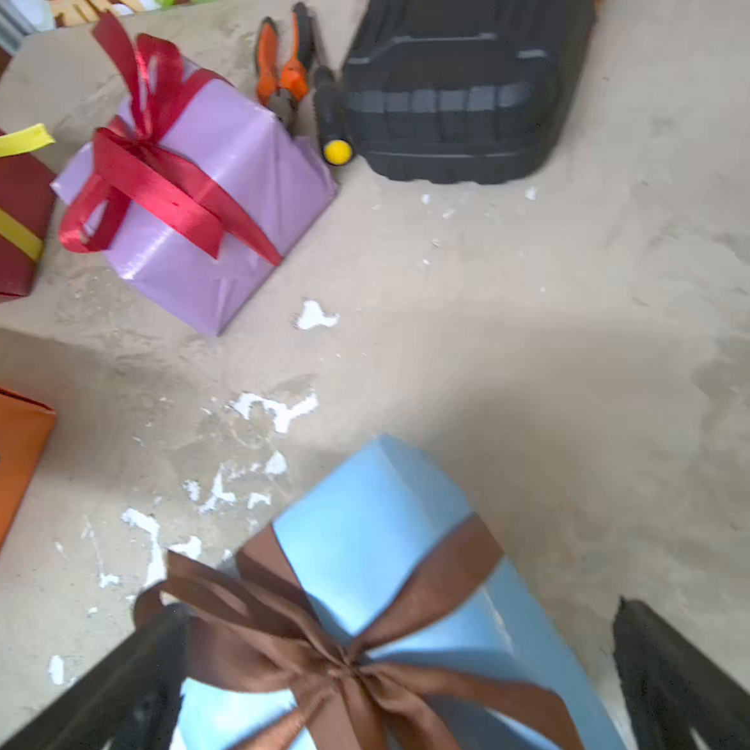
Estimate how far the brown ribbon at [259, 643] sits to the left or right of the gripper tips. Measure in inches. 1.9 inches to the left
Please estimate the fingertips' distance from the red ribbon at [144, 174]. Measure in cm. 26.7 centimeters
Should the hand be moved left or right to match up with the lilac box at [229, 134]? left
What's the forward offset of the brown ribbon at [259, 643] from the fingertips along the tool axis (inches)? 1.3 inches
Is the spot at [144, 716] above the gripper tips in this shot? no
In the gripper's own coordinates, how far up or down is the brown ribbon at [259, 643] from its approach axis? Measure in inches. 2.1 inches down
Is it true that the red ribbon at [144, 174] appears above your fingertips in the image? yes
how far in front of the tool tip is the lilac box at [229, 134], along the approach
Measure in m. 0.232 meters
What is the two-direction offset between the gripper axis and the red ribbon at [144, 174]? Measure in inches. 5.9 inches to the left and 3.0 inches up
